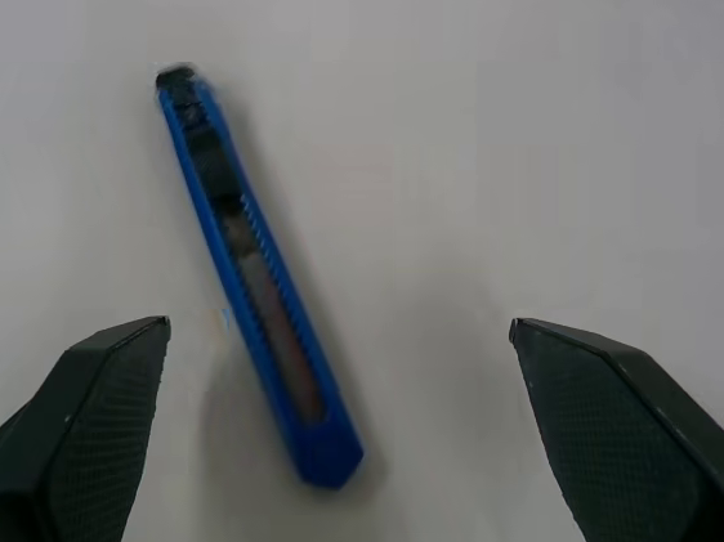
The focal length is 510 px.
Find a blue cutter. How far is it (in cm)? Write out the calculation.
Position in the image: (255, 272)
Opposite edges: (224, 290), (285, 265)
Apparent span = sqrt((285 - 224)^2 + (290 - 265)^2) = 66 px
Real span: about 1.6 cm
Distance = focal length * real span / apparent span = 510 * 1.6 / 66 = 12.4 cm
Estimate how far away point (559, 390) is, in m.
0.084
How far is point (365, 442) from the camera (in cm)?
10.9
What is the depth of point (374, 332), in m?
0.121
